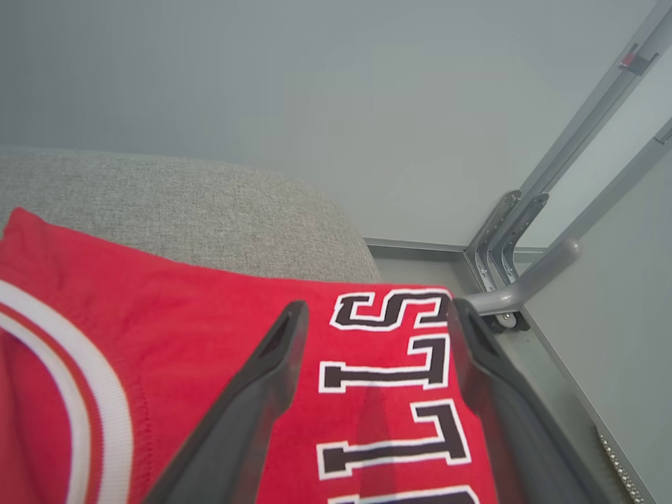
### Say which is nearer to the lens: the spot at (471, 325) or the spot at (336, 262).
the spot at (471, 325)

### How far does the camera sit from the spot at (120, 200)?
20.7 cm

### 50 cm — is the spot at (277, 229) closer than that to the camera?
yes

